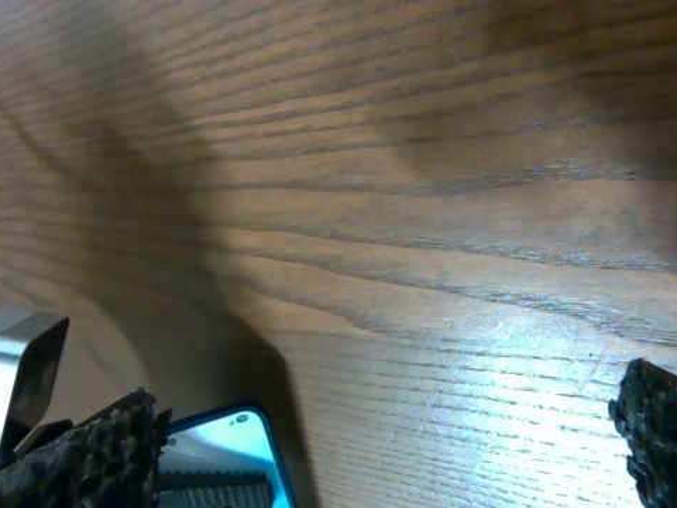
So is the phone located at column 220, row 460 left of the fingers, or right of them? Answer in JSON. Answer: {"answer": "left"}
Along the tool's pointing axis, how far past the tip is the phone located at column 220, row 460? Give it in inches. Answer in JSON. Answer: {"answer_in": 2.5}
